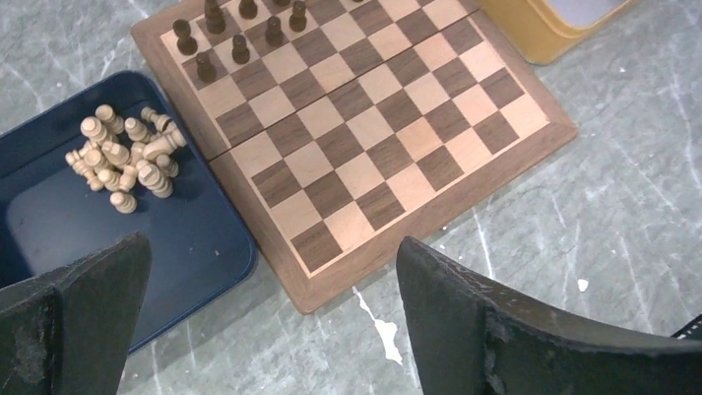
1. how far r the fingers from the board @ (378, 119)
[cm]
approximately 23.9 centimeters
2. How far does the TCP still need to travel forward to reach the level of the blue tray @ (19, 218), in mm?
approximately 121 millimeters
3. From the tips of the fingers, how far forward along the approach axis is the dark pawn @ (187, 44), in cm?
approximately 24.2 centimeters
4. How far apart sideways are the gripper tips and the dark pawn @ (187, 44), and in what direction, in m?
left by 0.083 meters
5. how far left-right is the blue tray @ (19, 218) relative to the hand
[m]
left by 0.220 meters
